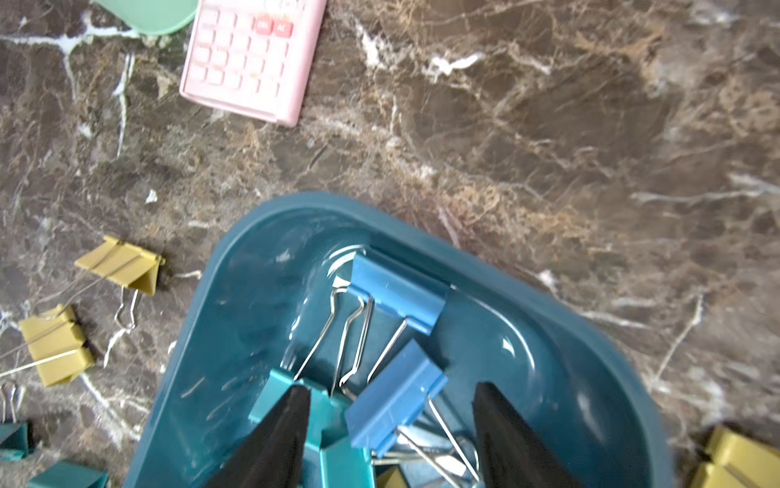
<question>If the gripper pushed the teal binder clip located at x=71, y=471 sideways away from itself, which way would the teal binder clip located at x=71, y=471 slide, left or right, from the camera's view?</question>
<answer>left</answer>
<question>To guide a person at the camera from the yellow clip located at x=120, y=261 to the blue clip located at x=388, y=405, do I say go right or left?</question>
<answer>right</answer>
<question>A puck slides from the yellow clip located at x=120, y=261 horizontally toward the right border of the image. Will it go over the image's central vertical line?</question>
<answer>yes</answer>
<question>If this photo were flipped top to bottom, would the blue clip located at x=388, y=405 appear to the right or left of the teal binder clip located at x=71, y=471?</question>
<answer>right</answer>
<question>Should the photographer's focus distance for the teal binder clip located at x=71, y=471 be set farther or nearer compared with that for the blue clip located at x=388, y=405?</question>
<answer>farther</answer>
